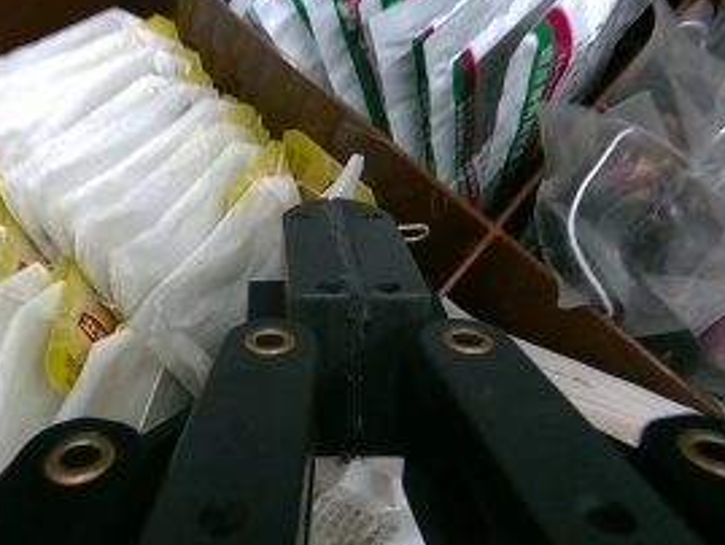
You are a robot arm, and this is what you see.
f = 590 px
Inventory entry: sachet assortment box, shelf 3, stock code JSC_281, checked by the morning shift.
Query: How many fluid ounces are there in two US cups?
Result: Two US cups hold 16 US fluid ounces.
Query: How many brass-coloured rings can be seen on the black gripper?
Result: Four
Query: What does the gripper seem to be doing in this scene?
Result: It seems to be reaching into a divided box to pick up one of the packets or tea bags.
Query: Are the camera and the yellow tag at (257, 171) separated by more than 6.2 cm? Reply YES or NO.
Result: YES
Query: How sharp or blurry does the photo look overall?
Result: It looks rather soft and slightly blurry, with little fine detail.
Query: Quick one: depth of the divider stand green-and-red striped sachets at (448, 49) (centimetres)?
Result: 13.8 cm
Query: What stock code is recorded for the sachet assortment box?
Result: JSC_281
